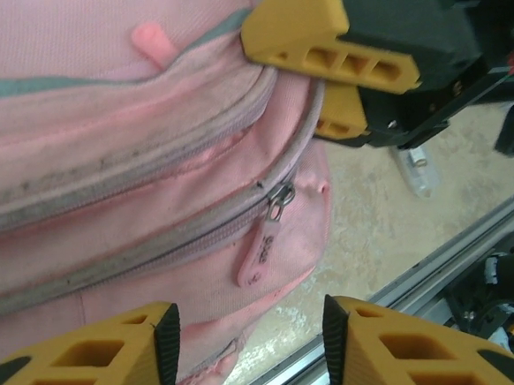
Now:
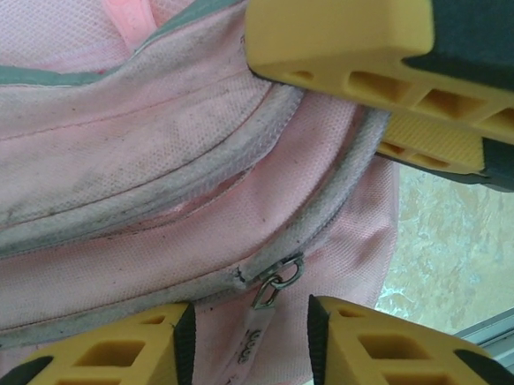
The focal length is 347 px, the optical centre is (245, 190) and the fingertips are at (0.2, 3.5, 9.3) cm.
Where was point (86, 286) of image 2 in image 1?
[146, 217]
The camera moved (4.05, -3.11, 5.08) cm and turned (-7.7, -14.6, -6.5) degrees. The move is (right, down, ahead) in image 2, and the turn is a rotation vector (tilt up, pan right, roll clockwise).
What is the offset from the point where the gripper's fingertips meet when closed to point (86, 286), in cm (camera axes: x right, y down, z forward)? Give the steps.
Match in image 1: (146, 217)
Lens distortion: small
Corrected for the turn = (146, 217) rotated by (7.7, 14.6, 6.5) degrees = (237, 164)
Shift in x = 237 − 86 = 151 px
Pixels from centre = 237 − 245 = -8 px
Depth = (focal length × move right − pixels from centre × move ahead) / shift = (347 × 4.05 − (-8) × 5.08) / 151 = (1405.35 − (-40.64)) / 151 = 1445.99 / 151 = 9.6 cm
Right of the camera = (x − centre x) × depth / focal length = (86 − 245) × 9.6 / 347 = -4.4 cm
Down from the camera = (y − centre y) × depth / focal length = (286 − 190) × 9.6 / 347 = 2.7 cm
Offset = (right, down, depth) − fingertips = (-4.4, 2.7, 9.6) − (0.2, 3.5, 9.3) = (-4.6, -0.8, 0.3) cm
If I closed now, would that point be between the fingertips? maybe
